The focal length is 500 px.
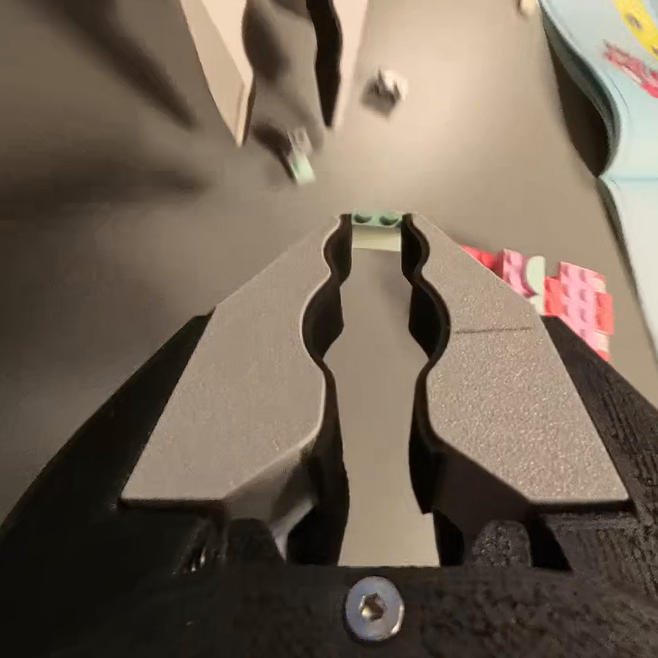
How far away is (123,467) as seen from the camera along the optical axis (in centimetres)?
7.5

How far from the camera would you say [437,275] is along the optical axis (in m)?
0.104

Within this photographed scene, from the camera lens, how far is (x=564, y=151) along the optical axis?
0.810 ft

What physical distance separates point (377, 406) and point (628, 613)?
144 millimetres

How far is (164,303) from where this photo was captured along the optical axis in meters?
0.181

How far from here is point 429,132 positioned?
0.225 m

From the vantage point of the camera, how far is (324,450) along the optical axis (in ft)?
0.252

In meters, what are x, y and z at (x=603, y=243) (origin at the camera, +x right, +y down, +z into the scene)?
(0.145, -0.046, 0.242)

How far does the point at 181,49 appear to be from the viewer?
0.200m

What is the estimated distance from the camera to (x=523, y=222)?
23.0 centimetres

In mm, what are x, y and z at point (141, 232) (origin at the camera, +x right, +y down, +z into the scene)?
(-66, -37, 183)

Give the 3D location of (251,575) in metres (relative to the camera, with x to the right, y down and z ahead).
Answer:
(-0.007, 0.025, 0.058)

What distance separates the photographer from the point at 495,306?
0.095m
